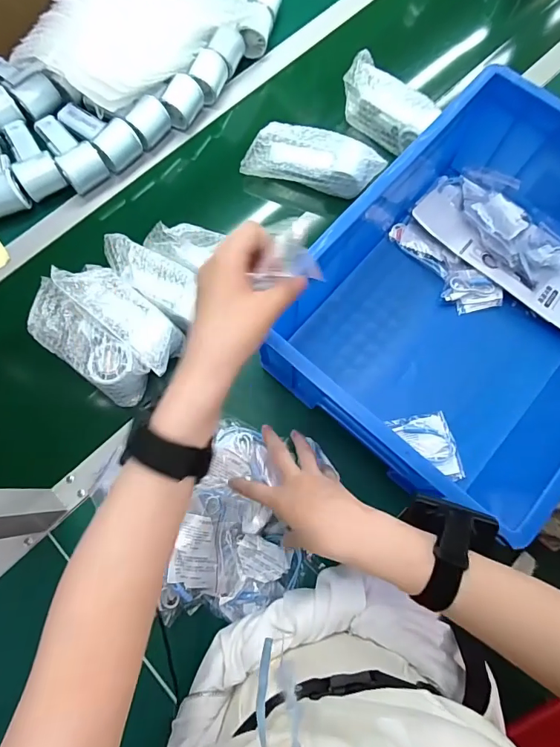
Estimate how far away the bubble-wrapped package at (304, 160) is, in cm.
63.4
